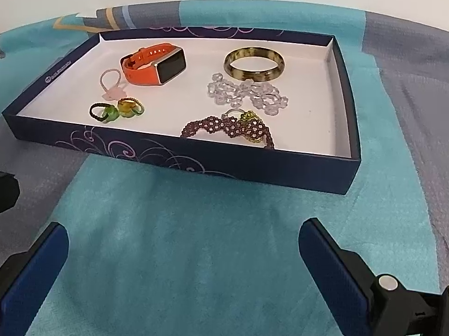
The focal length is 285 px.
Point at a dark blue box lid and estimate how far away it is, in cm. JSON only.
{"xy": [180, 161], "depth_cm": 18.6}
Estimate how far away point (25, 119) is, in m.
0.222
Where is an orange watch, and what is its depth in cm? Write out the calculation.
Position in the image: (155, 66)
Opposite edges: (122, 74), (185, 58)
Span in pixels = sqrt((185 - 122)^2 + (74 - 58)^2) = 65 px
Real span: about 6.5 cm
Distance = focal length * real span / span in pixels = 285 * 6.5 / 65 = 28.5 cm
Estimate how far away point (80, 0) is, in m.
0.418
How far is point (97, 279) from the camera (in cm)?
14.1
